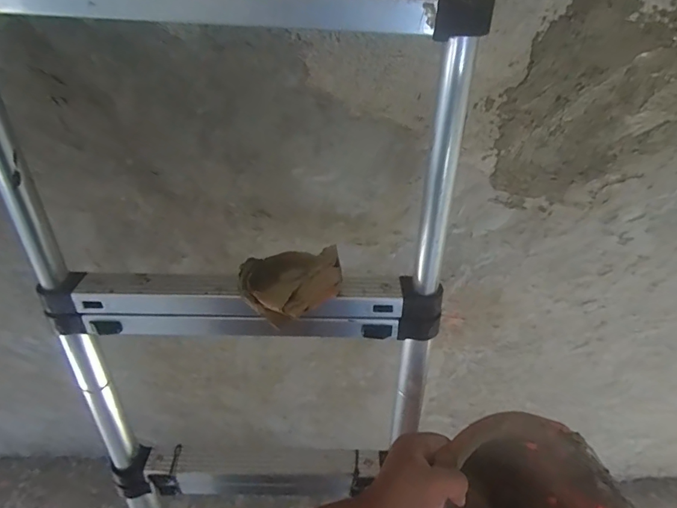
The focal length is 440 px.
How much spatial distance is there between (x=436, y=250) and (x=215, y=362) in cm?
72.3

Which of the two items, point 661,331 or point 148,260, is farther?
point 661,331

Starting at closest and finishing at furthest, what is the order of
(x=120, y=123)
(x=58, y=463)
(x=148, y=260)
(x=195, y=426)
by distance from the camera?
(x=120, y=123) → (x=148, y=260) → (x=195, y=426) → (x=58, y=463)

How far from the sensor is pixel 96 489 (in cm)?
169.8

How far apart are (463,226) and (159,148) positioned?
368 mm

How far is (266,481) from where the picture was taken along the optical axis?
65.2 cm

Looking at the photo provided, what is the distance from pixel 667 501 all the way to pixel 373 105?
2031mm

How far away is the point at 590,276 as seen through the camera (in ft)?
2.07

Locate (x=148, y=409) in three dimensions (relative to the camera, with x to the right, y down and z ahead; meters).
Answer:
(-0.505, 0.409, 1.197)

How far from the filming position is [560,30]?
0.34 meters

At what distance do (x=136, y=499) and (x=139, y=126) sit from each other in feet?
1.82

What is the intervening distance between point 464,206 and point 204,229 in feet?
1.12

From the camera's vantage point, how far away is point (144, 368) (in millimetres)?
1022

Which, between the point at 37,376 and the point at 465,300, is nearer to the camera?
the point at 465,300

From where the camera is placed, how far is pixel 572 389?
3.252 ft

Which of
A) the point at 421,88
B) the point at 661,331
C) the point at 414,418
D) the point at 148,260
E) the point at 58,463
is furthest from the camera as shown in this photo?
the point at 58,463

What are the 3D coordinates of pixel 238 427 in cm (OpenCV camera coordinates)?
(-30.0, 51.3, 135.1)

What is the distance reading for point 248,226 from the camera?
576 mm

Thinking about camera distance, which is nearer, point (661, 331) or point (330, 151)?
point (330, 151)

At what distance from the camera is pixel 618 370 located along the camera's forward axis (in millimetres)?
905

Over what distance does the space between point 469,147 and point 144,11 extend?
1.042ft

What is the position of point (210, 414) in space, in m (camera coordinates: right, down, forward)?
(-0.360, 0.446, 1.270)

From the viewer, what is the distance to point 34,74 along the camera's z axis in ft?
1.26
